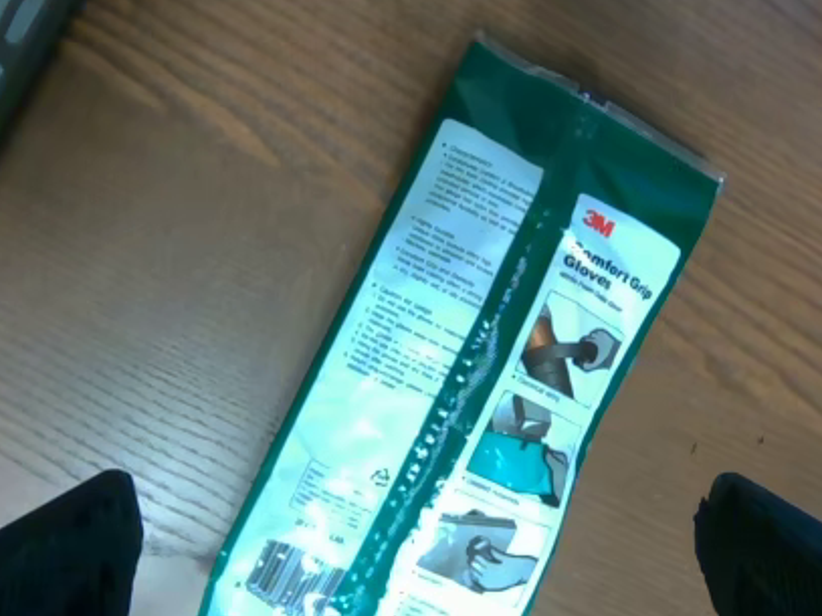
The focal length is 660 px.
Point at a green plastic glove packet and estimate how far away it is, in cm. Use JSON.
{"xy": [390, 546], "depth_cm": 28.1}
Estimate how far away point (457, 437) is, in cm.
28.0
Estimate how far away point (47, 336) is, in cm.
30.6
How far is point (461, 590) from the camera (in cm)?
28.6
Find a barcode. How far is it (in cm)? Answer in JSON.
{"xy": [295, 580], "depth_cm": 28.1}
